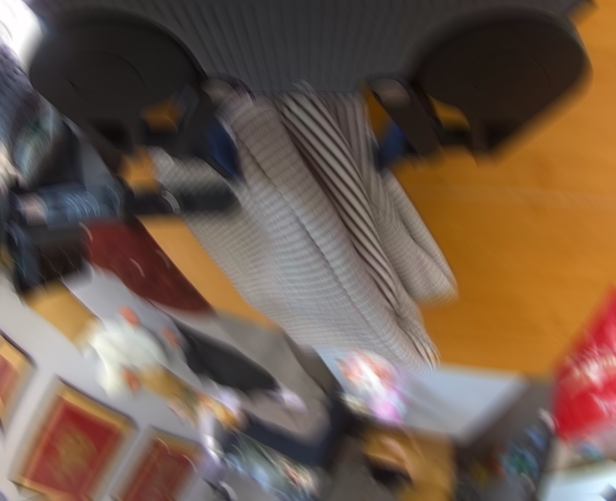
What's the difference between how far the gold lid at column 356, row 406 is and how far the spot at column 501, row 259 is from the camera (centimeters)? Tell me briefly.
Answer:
Close to 44.1 cm.
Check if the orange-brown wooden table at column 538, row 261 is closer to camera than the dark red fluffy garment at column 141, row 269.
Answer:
Yes.
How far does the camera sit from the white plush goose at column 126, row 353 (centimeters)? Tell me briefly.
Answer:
130.1 cm.
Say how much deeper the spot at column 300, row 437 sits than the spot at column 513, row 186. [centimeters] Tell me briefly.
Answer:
188.1 cm.
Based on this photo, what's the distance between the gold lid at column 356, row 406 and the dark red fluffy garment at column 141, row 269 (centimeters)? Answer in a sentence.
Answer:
They're about 72.2 cm apart.
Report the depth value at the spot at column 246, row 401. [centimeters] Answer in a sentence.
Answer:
That's 210.4 cm.
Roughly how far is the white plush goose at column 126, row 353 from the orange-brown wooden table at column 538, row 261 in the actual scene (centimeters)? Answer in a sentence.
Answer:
I'd say 174.4 cm.
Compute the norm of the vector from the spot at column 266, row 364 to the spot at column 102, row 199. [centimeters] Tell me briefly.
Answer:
About 141.3 cm, straight-line.
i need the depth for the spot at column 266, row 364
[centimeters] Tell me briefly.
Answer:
Estimated at 138.1 cm.
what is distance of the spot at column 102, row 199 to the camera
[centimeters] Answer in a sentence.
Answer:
I'd say 12.2 cm.
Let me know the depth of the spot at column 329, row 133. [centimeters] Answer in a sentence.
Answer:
The spot at column 329, row 133 sits about 11.7 cm away.
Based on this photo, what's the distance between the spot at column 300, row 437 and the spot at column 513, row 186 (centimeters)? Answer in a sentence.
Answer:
It comes to 249.0 cm.
